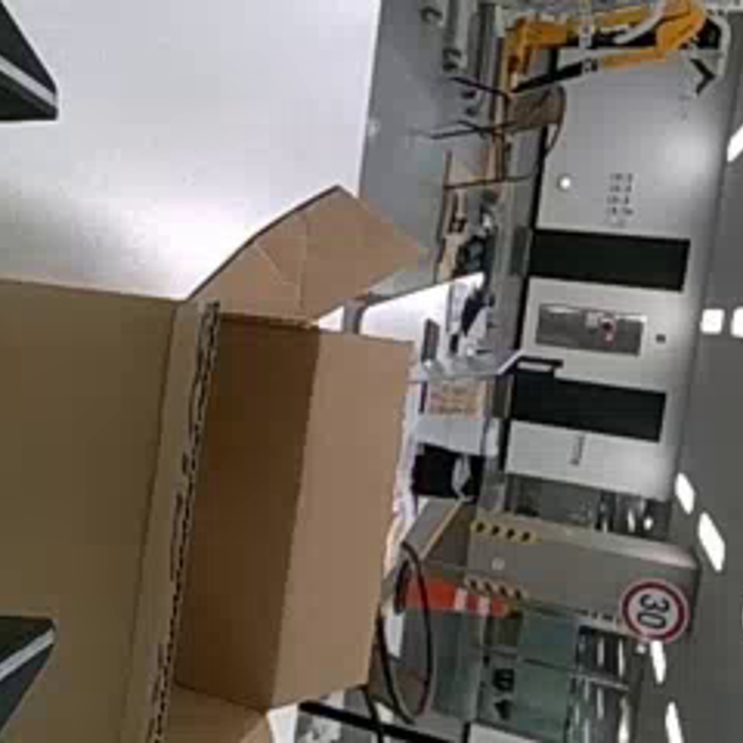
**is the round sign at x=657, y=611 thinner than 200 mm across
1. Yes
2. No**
2. No

